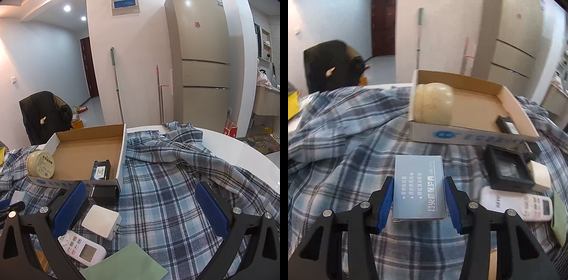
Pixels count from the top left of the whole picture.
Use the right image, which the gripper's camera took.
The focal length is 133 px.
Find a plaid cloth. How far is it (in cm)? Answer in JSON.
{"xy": [333, 150], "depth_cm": 14.8}
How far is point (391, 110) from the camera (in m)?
0.232
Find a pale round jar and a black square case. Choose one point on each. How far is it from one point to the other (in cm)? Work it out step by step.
Pale round jar: at (433, 104), depth ≈ 15.4 cm
Black square case: at (509, 170), depth ≈ 15.9 cm
Offset across the image ≈ 14.3 cm
Depth offset = 15.9 − 15.4 = 0.5 cm
Straight-line distance = √(offset across the image² + depth offset²) = √(14.3² + 0.5²) = 14.3 cm
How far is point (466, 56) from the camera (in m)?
1.071
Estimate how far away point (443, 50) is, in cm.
119.6
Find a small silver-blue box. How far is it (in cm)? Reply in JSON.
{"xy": [418, 185], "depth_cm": 11.1}
